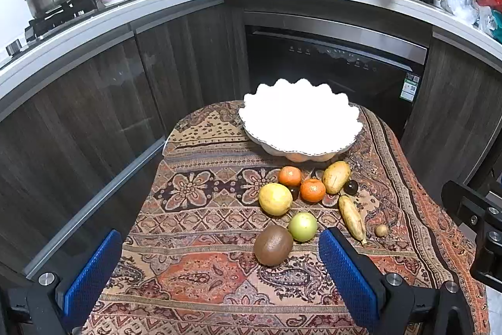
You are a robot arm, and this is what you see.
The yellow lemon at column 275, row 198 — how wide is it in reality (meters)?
The yellow lemon at column 275, row 198: about 0.059 meters.
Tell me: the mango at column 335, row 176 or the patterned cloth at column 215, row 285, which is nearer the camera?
The patterned cloth, I think.
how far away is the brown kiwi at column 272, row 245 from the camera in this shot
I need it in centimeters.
32.8 centimeters from the camera.
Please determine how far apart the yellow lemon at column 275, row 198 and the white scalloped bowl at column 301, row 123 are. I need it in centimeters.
Best guess: 26.7 centimeters.
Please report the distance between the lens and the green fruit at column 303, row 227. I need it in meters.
The green fruit at column 303, row 227 sits about 0.352 meters away.
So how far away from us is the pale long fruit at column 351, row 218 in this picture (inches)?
I'd estimate 14.1 inches.
